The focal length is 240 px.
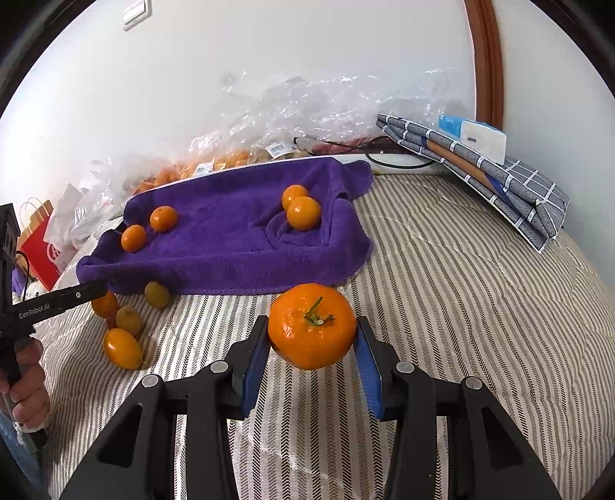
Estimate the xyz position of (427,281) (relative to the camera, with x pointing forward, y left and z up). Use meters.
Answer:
(0.175, -0.093, -0.016)

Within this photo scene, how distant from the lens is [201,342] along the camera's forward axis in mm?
158

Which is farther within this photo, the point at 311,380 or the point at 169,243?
the point at 169,243

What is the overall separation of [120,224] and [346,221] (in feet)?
1.111

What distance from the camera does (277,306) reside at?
0.352 feet

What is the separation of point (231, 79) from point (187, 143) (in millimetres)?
181

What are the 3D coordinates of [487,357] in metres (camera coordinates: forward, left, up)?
(0.117, -0.118, -0.064)

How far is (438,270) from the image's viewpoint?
0.594 ft

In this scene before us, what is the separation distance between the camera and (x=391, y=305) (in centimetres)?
16.4

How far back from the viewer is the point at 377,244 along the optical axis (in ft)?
0.709

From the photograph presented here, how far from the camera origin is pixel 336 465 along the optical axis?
90mm

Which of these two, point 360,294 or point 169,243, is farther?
point 169,243

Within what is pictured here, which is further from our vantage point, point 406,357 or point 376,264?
point 376,264

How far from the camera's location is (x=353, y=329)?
10.3cm

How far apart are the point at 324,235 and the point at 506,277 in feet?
0.581

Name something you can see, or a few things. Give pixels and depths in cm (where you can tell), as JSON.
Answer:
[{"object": "striped cover", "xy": [461, 308], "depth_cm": 14.9}, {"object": "red paper bag", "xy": [40, 246]}, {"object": "folded grey checked cloth", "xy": [500, 181], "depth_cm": 19.3}]

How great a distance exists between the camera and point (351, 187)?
28.6 cm
